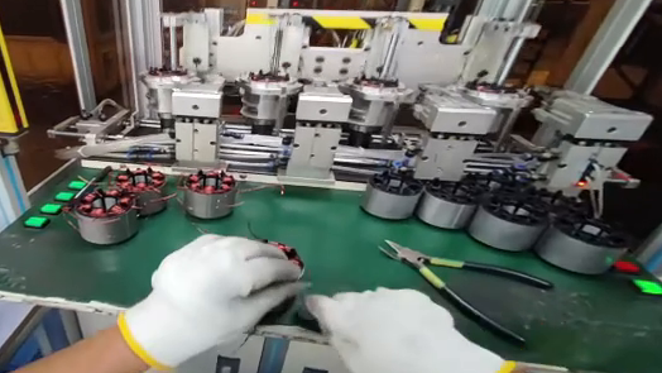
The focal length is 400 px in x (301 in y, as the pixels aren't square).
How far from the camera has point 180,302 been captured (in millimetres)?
264

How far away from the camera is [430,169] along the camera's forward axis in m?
0.557

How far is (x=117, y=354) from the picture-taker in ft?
0.827

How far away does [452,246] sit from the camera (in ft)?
1.856

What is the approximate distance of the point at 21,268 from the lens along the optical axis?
34.9 centimetres

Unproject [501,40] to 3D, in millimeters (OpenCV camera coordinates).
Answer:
(245, -296, 676)

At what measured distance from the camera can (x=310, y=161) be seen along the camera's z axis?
21.18 inches

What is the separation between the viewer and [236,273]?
274mm

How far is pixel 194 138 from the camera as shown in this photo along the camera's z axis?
490mm

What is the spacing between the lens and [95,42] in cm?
268.1

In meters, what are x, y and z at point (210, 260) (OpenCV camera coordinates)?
(-0.087, 0.071, 0.280)
